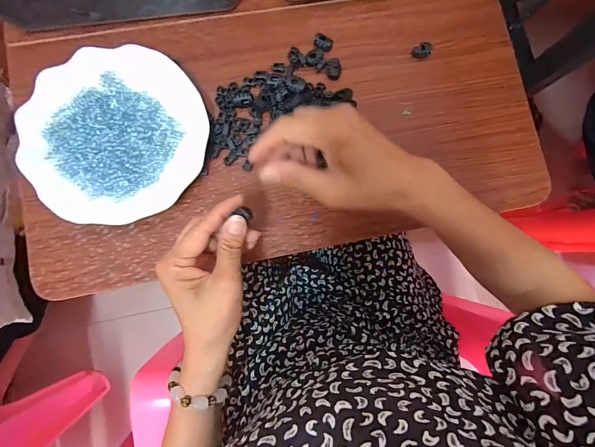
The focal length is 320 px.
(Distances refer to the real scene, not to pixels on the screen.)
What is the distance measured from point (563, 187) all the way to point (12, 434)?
1.31 meters

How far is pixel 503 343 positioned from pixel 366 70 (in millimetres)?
315

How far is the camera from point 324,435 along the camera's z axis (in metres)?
0.21

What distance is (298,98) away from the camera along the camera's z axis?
0.34m

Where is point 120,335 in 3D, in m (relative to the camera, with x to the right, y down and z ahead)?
(-0.466, 0.294, 0.847)

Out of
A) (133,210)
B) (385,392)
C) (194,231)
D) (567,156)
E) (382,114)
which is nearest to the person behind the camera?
(385,392)

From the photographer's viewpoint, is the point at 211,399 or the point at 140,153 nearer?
the point at 211,399

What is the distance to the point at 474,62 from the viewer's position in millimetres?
380

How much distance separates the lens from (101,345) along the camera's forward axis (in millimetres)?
810

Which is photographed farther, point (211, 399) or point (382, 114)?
point (382, 114)

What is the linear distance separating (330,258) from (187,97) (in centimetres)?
31.0

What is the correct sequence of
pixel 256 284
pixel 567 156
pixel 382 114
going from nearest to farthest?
pixel 382 114 < pixel 256 284 < pixel 567 156

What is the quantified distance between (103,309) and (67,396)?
0.20 metres

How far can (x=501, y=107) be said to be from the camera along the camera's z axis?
0.38 metres

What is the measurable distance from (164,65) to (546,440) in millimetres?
452

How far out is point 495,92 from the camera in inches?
14.75

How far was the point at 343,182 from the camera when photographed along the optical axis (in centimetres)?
23.8

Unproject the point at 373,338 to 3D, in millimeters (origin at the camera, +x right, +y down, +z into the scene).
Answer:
(89, 135, 379)

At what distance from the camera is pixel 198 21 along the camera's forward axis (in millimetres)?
374

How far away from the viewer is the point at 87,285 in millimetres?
337

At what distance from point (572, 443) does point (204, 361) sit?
0.821ft

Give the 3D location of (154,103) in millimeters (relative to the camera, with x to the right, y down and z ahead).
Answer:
(-155, -131, 345)
